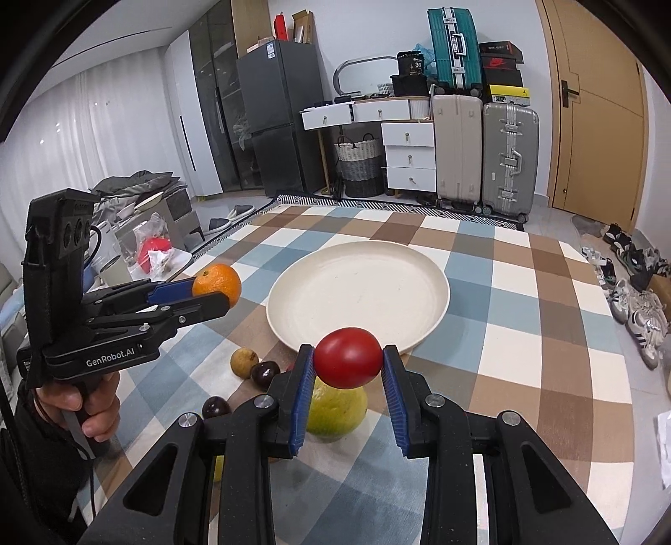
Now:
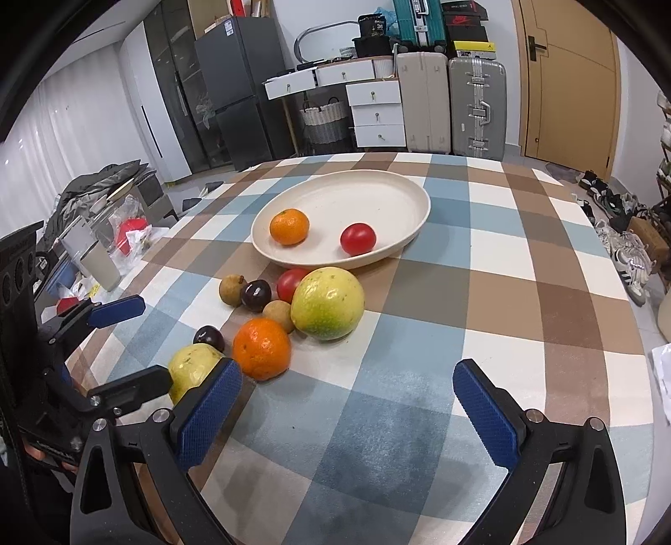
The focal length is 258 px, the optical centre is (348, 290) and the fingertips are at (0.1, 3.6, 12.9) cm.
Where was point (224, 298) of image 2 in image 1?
[234, 370]
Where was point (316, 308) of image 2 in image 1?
[318, 418]
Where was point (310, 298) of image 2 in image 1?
[314, 406]
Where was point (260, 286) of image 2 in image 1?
[270, 367]
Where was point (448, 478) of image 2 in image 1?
out of view
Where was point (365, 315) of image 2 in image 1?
[367, 416]
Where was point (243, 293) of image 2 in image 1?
[253, 372]
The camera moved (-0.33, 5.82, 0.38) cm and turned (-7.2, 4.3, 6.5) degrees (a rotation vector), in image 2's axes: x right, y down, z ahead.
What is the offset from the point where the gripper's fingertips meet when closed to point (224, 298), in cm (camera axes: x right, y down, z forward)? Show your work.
In image 1: (234, 370)
Lens distortion: too large to triangulate
Depth by eye ≈ 23.3 cm
Right of the camera ≈ -12.2 cm
Down from the camera ≈ 0.8 cm
From the fingertips = (right, down, depth) - fingertips = (-12.2, 0.8, 23.3) - (0.1, 3.6, 12.9) = (-12.3, -2.8, 10.4) cm
Would the fingertips close on that exact spot? no
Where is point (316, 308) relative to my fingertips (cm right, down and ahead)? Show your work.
In image 1: (318, 418)
Lens distortion: too large to triangulate
Depth by eye ≈ 16.9 cm
Right of the camera = (x - centre x) × depth / focal length = (316 - 348) × 16.9 / 258 = -2.1 cm
Down from the camera = (y - centre y) × depth / focal length = (308 - 290) × 16.9 / 258 = 1.2 cm
From the fingertips = (right, down, depth) - fingertips = (-2.1, 1.2, 16.9) - (0.1, 3.6, 12.9) = (-2.2, -2.4, 4.0) cm
Would the fingertips close on that exact spot? no
